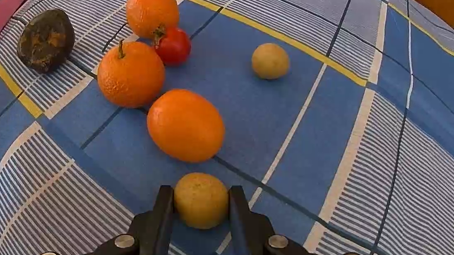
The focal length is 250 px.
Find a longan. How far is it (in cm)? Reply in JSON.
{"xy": [201, 199], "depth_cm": 10.9}
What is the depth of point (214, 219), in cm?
11.0
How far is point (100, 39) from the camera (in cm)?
18.1
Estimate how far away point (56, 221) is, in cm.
11.4
